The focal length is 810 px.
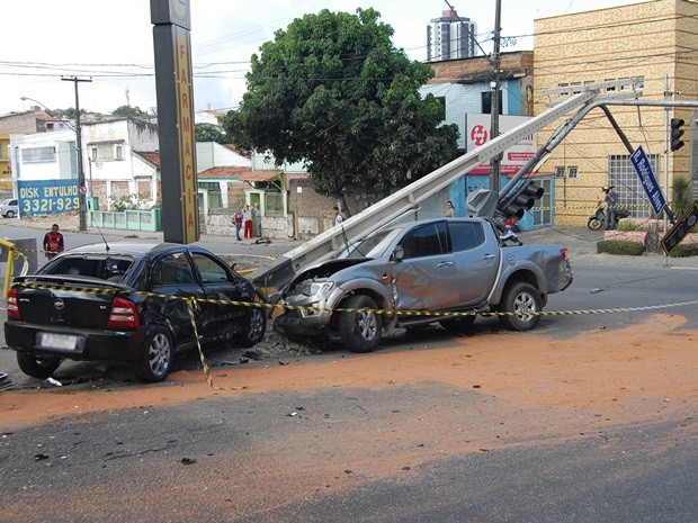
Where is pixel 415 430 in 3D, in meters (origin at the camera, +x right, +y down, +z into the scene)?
(0.57, 1.44, 6.90)

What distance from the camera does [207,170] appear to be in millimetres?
51062

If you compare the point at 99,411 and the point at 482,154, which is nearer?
the point at 99,411

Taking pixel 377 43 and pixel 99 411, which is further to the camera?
pixel 377 43

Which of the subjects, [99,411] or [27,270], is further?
[27,270]

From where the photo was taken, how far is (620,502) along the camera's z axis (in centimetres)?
528

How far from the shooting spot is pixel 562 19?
32.7 metres

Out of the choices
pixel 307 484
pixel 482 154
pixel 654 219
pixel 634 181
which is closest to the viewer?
pixel 307 484

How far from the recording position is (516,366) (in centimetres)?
959

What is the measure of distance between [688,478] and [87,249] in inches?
274

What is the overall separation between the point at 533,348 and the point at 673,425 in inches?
154

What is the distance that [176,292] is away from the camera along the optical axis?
9.48 metres

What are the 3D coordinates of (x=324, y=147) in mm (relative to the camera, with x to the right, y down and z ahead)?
(-950, -4461, 31781)

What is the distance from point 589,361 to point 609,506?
468 cm

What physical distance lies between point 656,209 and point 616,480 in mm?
17869

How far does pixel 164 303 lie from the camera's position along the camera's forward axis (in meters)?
9.14

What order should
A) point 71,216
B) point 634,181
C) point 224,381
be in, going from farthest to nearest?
point 71,216
point 634,181
point 224,381

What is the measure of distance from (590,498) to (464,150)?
27.3 m

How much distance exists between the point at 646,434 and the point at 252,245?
29948 mm

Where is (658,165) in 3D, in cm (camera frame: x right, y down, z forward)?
(1176, -364, 3083)

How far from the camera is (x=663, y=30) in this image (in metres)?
29.9

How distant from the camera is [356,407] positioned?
7691 millimetres

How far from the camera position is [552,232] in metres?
32.6
